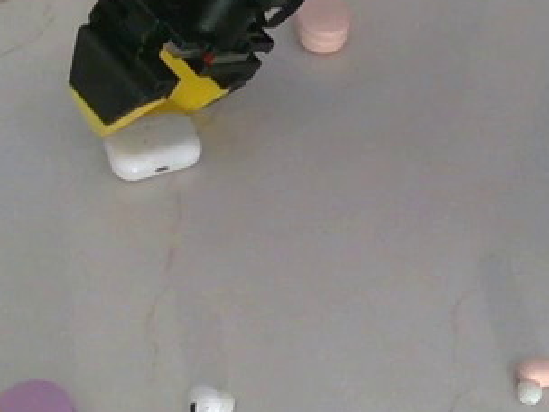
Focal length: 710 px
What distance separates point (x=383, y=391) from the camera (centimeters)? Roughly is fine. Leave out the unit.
37

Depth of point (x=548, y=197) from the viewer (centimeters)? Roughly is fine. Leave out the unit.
46

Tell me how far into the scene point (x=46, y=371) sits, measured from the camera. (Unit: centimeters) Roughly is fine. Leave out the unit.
37

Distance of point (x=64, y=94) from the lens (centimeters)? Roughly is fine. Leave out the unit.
51

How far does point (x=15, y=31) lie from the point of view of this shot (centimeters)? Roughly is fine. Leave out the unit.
56

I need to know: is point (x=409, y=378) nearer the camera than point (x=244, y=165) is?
Yep

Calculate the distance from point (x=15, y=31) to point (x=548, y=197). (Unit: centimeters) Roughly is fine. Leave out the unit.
42

